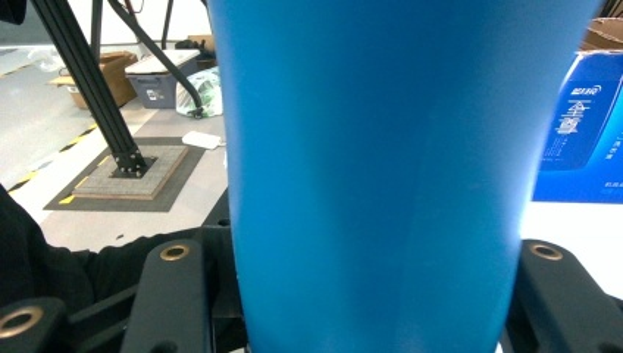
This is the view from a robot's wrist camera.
> distance from camera to pixel column 572, row 181?
0.33 metres
> Is distance camera to pixel column 110, row 200 smaller than 0.7 metres? True or false?
False
> How far back from the lens is pixel column 44, row 280?
0.34 metres
